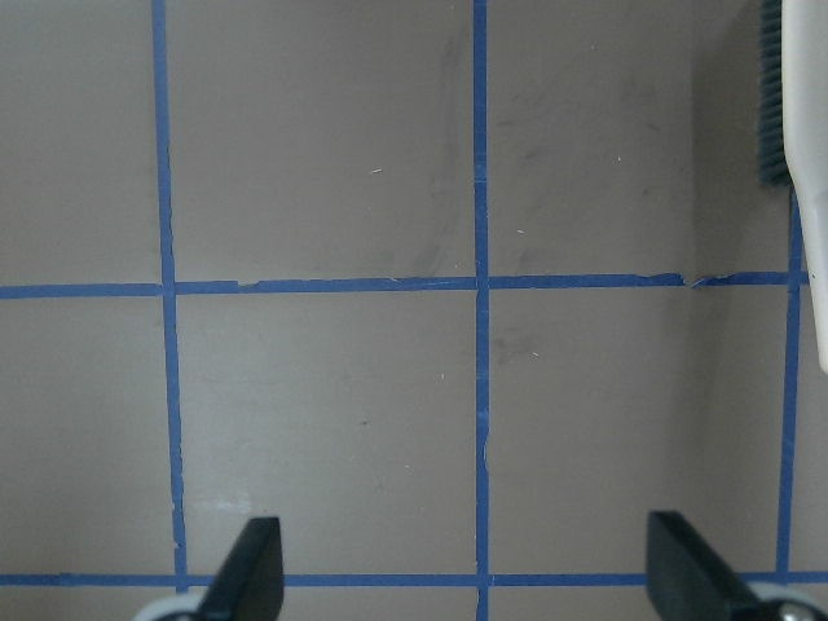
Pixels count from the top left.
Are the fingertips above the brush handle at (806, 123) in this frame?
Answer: No.
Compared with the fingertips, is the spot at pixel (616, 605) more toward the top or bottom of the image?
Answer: The spot at pixel (616, 605) is closer to the bottom edge than the fingertips.
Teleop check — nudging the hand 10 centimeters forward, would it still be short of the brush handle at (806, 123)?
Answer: yes
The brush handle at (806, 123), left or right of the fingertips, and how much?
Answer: Just about 0.242 meters to the right.
